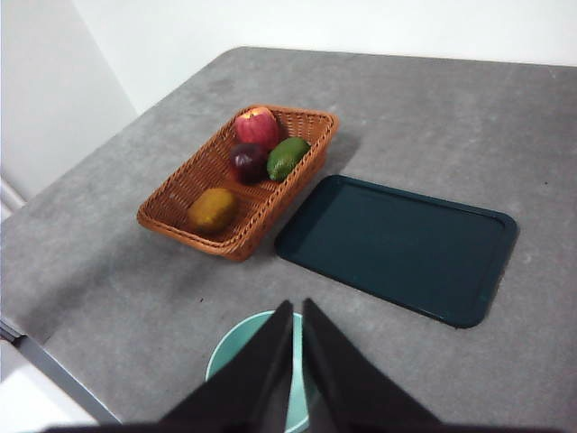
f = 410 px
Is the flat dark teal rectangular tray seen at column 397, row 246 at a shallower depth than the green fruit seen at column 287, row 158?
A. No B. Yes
B
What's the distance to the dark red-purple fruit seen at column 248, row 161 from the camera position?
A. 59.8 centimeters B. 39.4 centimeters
A
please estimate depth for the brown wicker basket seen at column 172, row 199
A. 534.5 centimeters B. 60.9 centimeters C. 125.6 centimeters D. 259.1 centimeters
B
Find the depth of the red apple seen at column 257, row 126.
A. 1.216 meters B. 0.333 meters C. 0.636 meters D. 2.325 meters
C
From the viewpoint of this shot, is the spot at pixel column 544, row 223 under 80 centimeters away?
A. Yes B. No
A
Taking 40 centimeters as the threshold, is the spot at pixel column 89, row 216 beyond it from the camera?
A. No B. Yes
B
